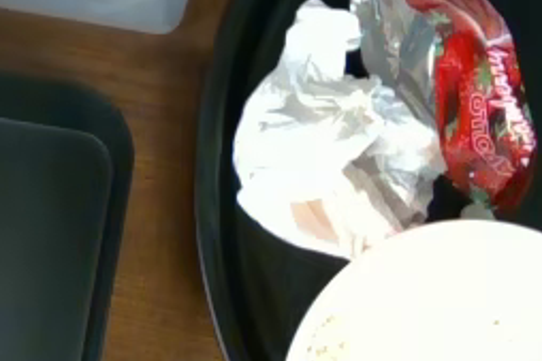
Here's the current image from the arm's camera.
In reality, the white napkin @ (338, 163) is 2.8 in wide.
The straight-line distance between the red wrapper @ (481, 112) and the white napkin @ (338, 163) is 2.0 in.
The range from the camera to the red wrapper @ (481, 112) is 9.3 in.
